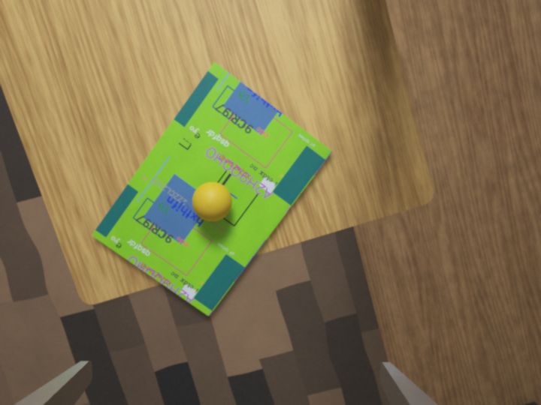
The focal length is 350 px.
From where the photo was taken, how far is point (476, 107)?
4.356ft

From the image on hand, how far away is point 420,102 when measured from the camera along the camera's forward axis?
4.334ft

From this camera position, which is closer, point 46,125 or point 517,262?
point 46,125

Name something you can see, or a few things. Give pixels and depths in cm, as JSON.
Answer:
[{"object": "book", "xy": [198, 154], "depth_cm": 40.1}, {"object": "ball", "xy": [212, 201], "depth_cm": 36.4}]

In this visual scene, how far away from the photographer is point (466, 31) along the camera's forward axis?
51.16 inches

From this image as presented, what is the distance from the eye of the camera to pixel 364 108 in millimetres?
410

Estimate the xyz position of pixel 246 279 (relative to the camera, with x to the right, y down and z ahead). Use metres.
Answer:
(-0.029, 0.093, 0.427)

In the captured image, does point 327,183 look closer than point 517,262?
Yes

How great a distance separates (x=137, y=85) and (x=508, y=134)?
4.636ft

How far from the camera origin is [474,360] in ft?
4.682

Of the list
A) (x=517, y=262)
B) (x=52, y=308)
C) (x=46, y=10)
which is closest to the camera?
(x=46, y=10)

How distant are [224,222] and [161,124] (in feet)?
0.435

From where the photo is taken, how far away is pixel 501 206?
136.7 centimetres

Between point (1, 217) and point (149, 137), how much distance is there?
0.647 feet

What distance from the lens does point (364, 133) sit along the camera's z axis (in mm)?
412

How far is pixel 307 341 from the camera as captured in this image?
1.432 ft

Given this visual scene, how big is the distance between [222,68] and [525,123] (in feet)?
4.576

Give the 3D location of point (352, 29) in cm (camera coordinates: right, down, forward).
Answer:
(9.3, -19.6, 40.1)
